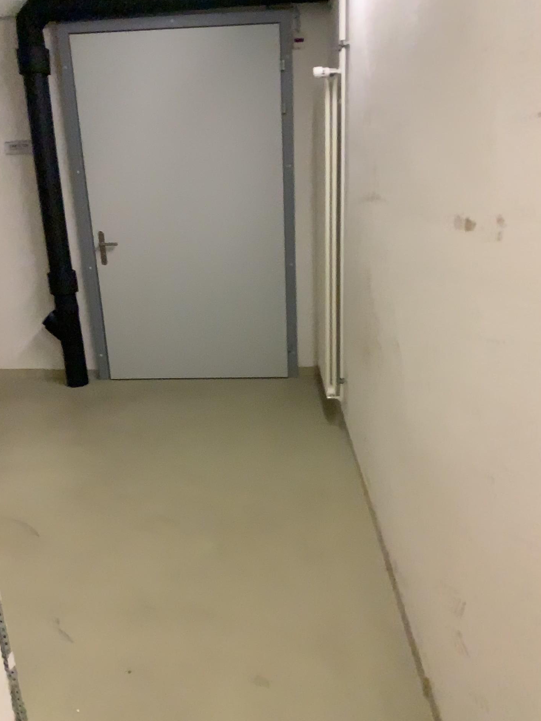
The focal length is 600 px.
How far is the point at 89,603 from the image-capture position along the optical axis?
2145 mm

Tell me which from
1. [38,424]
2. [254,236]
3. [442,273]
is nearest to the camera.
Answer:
[442,273]

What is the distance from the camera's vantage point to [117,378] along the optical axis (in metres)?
4.48

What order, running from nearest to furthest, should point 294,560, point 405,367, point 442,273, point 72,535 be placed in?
point 442,273
point 405,367
point 294,560
point 72,535

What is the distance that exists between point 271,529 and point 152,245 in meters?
2.37

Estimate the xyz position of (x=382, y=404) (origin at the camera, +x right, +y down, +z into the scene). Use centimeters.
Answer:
(44, 17, 235)

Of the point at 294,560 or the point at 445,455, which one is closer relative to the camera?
the point at 445,455

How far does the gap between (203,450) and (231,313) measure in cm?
127

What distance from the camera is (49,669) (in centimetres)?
186

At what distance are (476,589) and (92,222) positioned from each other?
3.65 meters

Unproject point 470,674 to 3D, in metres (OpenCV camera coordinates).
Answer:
(0.44, 0.70, 1.33)

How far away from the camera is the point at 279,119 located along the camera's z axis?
3.88 meters

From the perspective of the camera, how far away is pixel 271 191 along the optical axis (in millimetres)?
4021

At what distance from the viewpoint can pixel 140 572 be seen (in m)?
2.31

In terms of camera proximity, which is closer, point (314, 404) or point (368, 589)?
point (368, 589)

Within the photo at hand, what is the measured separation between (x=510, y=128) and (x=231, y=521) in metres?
2.07

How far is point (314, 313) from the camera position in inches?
167

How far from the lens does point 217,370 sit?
174 inches

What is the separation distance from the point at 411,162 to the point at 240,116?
2.44m

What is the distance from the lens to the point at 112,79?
152 inches

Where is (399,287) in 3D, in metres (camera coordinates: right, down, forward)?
(0.42, -0.24, 1.96)

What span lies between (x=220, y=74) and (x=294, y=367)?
2.05m

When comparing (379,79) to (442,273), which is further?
(379,79)
